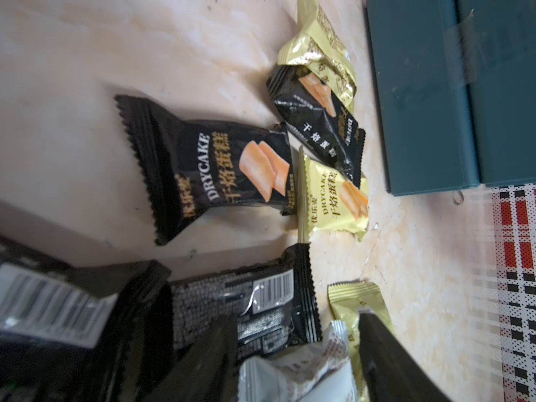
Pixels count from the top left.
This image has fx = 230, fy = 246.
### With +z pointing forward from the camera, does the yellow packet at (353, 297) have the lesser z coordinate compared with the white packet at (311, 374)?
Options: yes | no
no

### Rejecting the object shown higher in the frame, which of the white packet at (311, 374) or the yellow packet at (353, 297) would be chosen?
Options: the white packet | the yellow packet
the white packet

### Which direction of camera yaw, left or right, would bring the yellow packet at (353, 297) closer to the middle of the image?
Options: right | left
right

